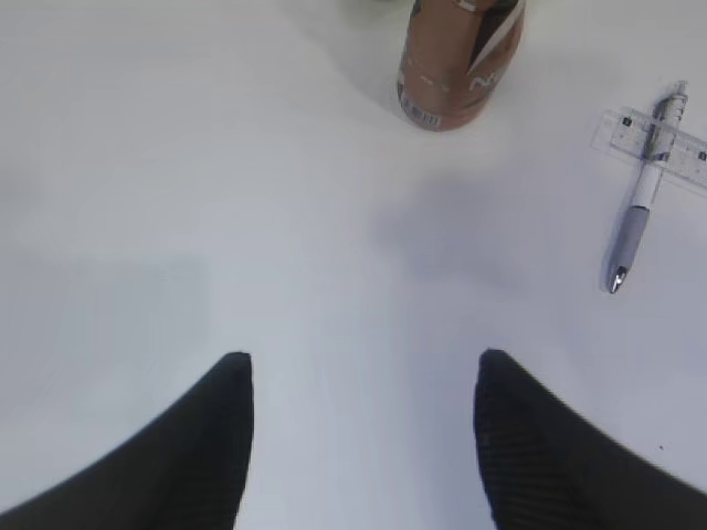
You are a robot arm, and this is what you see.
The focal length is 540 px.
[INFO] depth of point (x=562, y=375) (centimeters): 31.6
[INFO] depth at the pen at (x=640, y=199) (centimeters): 33.2
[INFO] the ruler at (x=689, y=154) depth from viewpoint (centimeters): 34.6
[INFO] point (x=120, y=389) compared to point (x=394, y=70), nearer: point (x=120, y=389)
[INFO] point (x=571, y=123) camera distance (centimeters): 35.0
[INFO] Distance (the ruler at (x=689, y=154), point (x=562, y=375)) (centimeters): 16.4
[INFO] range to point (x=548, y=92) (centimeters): 35.4
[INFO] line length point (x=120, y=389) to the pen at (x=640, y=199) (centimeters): 32.4
